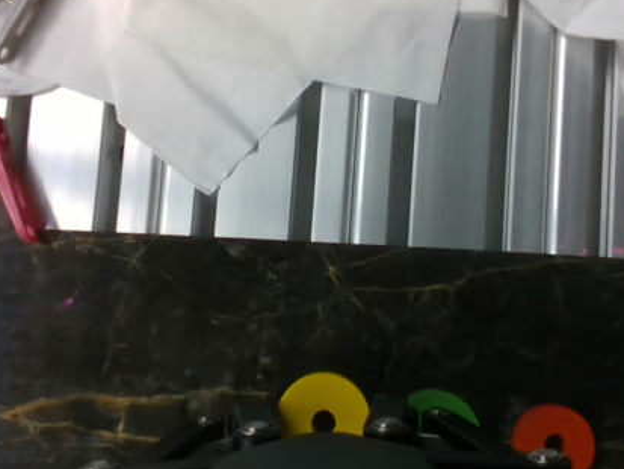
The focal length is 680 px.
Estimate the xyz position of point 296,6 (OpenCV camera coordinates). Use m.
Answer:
(-0.006, -0.094, 0.280)

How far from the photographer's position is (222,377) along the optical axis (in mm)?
273

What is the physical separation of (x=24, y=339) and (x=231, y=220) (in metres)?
0.094

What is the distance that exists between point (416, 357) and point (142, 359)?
109mm

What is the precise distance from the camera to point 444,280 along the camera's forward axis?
27.2 cm

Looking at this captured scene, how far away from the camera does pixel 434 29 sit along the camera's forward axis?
27.8 centimetres

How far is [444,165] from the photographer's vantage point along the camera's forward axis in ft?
0.907

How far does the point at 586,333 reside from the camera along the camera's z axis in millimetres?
268

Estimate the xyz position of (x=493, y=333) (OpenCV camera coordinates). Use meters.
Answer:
(0.072, 0.039, 0.270)

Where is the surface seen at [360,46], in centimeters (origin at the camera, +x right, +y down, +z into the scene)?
(2.0, -7.7, 27.9)

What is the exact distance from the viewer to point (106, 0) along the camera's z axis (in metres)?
0.283

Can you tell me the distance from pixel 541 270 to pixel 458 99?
0.077 meters

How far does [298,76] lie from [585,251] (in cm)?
13.6

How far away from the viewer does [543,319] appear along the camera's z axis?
269 mm

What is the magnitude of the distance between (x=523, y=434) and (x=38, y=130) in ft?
0.748

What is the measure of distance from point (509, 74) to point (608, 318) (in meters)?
0.105

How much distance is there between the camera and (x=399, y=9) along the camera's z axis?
279 millimetres

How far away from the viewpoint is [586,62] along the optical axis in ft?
0.907
